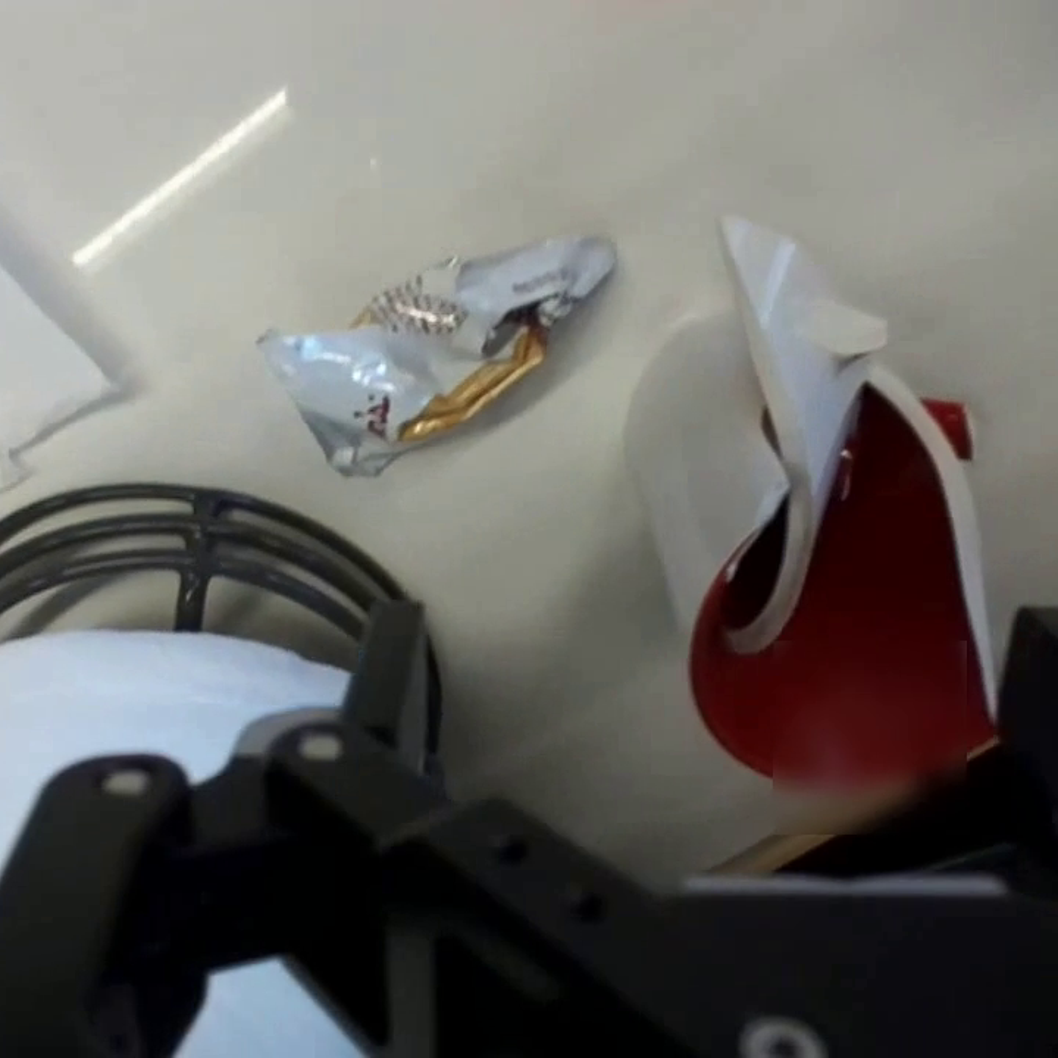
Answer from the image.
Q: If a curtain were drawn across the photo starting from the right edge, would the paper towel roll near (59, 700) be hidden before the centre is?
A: No.
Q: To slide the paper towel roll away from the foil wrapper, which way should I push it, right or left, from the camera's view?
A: Left.
